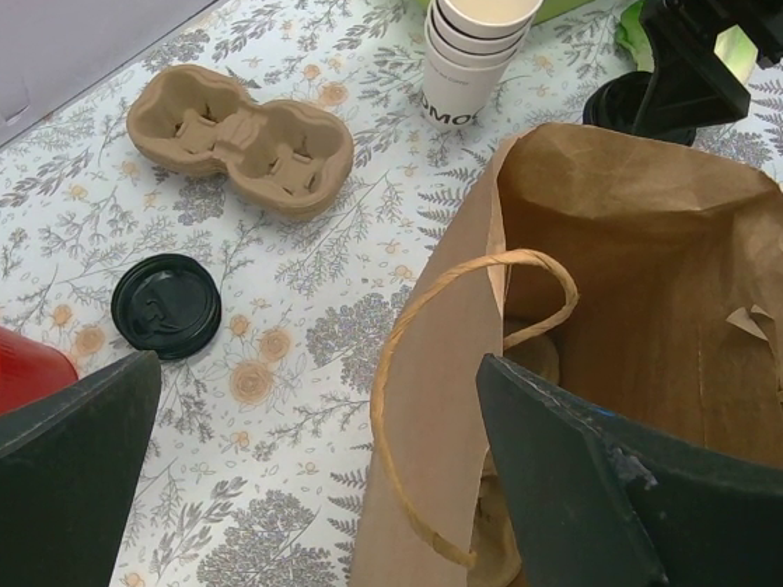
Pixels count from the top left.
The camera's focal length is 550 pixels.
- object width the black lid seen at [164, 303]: 0.092 metres.
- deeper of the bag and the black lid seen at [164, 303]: The black lid.
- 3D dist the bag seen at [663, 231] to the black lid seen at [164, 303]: 0.384 metres.
